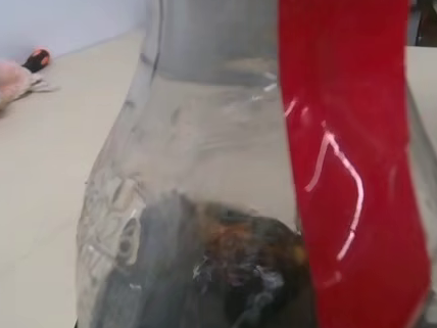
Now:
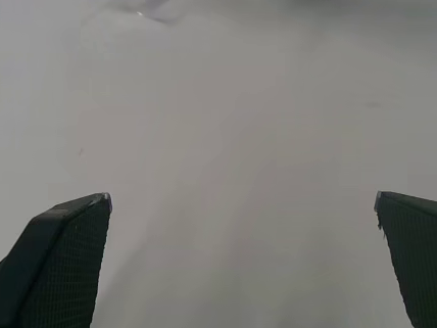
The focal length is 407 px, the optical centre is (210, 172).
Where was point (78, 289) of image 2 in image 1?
on the gripper
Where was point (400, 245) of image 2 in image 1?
on the gripper
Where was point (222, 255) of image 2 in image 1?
out of view
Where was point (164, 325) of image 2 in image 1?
out of view
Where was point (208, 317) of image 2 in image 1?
out of view
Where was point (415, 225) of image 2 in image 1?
on the gripper
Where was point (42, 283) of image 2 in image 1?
on the gripper
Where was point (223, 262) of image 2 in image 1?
out of view
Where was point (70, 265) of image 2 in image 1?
on the gripper
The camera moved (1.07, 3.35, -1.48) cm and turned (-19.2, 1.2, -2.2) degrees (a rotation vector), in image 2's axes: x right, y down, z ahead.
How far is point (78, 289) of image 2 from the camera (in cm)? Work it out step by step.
Match in image 1: it moves with the camera, so can't triangulate
Estimated depth ≈ 7.8 cm
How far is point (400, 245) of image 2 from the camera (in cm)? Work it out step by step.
Match in image 1: it moves with the camera, so can't triangulate
Estimated depth ≈ 9.1 cm
